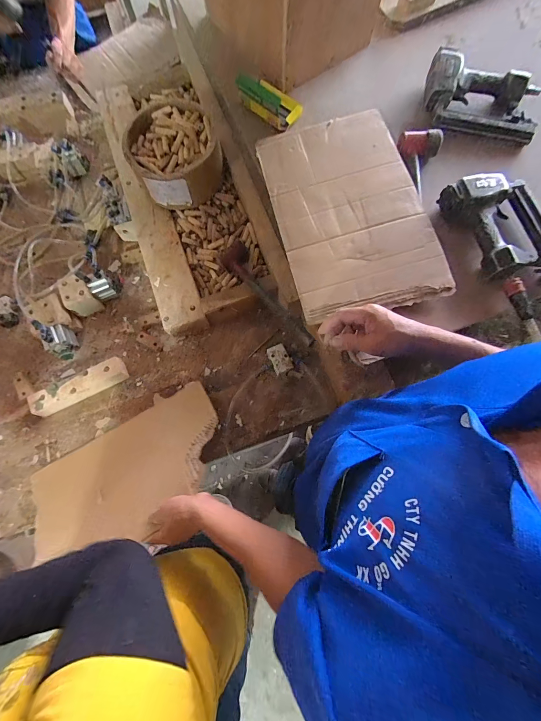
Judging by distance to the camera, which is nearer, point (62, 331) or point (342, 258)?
point (342, 258)

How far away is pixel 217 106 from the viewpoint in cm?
89.5

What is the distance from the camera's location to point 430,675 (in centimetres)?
15.0

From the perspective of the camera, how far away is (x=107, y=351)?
2.519ft

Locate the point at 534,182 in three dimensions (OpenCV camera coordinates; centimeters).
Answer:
(58.6, -39.6, 70.5)

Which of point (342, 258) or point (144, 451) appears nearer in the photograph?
point (342, 258)

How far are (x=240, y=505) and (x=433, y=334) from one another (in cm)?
119.9

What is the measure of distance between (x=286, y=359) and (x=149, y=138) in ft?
2.07

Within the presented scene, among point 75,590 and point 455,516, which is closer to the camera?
point 455,516

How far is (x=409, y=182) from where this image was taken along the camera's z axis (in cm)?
62.0

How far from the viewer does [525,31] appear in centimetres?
76.4

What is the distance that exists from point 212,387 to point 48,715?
1.783ft

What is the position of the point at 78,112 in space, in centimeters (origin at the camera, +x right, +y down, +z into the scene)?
(-61.7, -79.4, 100.5)

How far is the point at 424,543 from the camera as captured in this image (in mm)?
194

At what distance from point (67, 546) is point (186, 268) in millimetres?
631

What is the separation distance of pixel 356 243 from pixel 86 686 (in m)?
0.67

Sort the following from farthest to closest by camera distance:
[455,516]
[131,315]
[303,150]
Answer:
[131,315], [303,150], [455,516]

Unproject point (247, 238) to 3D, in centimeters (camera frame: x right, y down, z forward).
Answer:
(-5.7, -30.0, 77.0)

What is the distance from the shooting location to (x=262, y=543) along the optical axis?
1.494 ft

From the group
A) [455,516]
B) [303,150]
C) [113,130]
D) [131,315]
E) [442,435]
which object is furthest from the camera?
[113,130]

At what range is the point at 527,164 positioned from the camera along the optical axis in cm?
70.4

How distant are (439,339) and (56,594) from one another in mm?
614

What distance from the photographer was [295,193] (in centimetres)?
63.9
